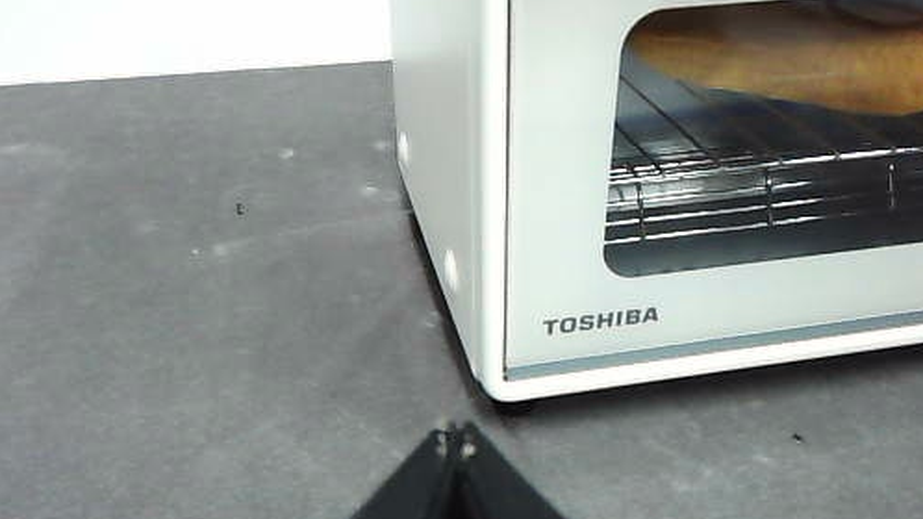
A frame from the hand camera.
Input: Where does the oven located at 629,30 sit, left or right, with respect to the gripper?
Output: right
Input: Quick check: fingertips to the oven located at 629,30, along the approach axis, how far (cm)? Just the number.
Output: 14.1
